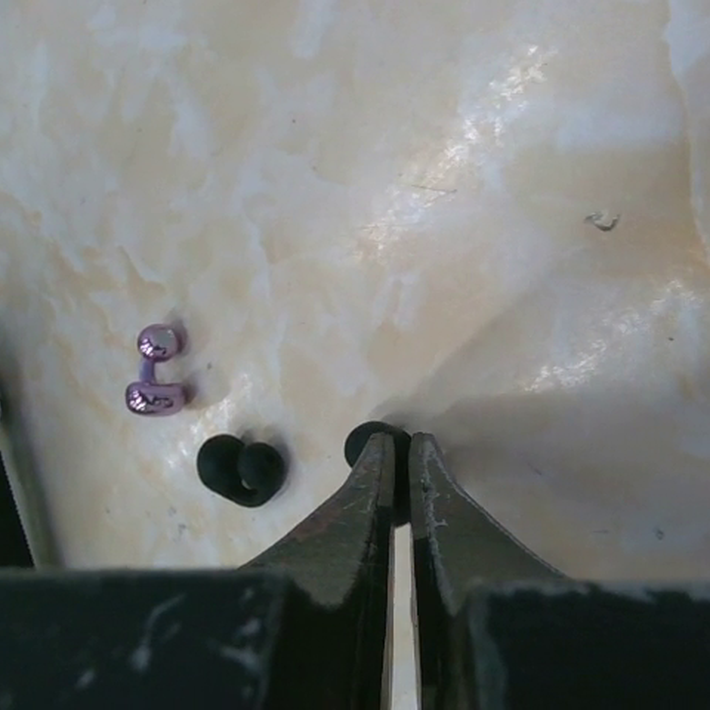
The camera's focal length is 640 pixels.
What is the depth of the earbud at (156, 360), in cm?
20.6
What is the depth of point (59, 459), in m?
0.261
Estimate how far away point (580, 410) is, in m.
0.139
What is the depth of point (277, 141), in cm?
17.7
